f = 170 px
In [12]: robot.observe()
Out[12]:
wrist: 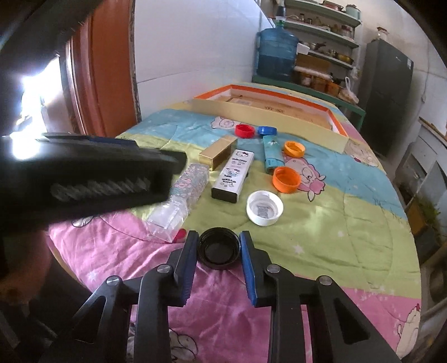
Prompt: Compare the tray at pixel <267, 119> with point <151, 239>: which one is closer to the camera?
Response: Point <151, 239>.

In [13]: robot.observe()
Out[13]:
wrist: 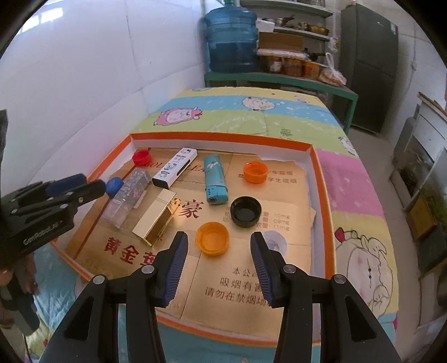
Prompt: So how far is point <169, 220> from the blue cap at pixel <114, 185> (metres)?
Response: 0.100 metres.

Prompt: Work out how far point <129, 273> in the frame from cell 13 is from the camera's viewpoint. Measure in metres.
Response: 0.138 metres.

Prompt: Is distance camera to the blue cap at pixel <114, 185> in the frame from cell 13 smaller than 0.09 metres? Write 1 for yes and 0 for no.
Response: 0

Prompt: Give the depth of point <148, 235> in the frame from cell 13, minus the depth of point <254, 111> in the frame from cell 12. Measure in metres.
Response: -0.120 metres.

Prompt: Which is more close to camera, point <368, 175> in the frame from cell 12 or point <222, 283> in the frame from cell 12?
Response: Point <222, 283> in the frame from cell 12.

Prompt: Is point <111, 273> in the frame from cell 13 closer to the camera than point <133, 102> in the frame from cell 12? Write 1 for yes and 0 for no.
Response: 1

